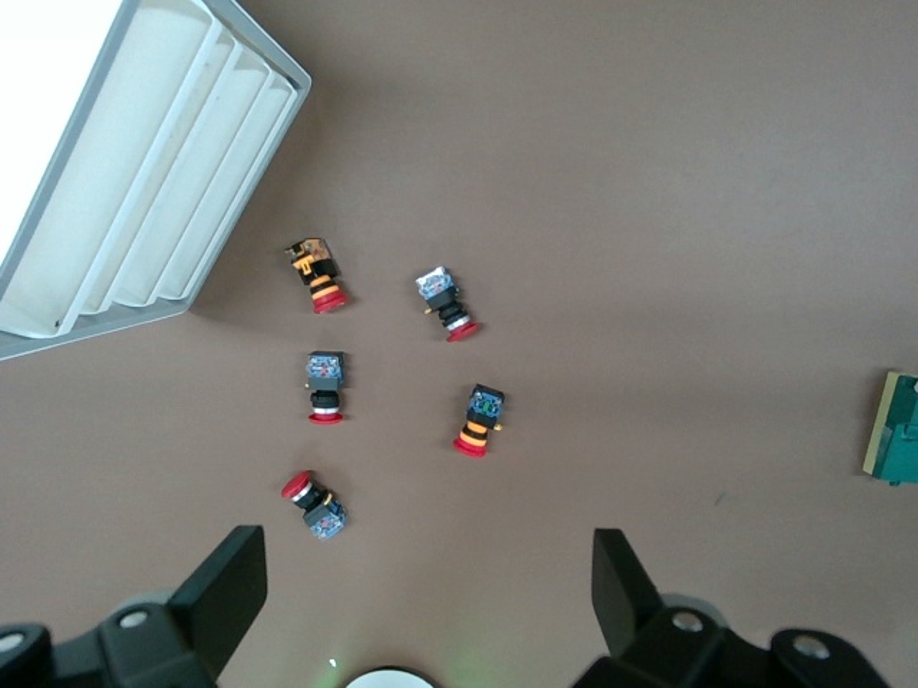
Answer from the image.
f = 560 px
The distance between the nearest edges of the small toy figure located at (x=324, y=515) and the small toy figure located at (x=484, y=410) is 15.8 cm.
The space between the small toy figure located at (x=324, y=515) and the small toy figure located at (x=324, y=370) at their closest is 7.1 cm.
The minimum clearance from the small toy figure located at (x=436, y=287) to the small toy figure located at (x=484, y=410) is 5.6 cm.
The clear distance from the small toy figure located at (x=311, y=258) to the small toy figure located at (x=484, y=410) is 16.7 cm.
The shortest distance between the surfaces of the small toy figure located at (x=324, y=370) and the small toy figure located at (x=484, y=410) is 12.8 cm.
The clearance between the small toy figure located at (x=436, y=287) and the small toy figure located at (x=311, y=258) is 7.9 cm.
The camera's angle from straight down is 11°.
